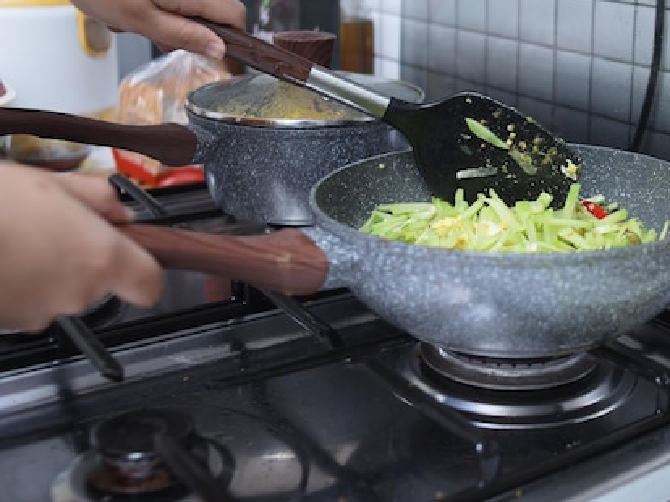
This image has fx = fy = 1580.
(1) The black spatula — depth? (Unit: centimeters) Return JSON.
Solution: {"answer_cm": 118}
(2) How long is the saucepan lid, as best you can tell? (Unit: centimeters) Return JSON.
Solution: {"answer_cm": 19}
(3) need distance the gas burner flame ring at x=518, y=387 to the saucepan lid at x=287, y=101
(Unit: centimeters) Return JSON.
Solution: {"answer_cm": 33}
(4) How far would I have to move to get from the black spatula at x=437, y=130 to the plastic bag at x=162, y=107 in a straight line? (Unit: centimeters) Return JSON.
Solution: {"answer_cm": 42}
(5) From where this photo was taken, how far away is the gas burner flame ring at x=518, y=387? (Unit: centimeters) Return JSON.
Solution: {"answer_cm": 106}
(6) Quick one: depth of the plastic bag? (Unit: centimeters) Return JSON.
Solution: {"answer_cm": 150}
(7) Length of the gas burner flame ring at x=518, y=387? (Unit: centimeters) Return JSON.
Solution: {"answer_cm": 15}
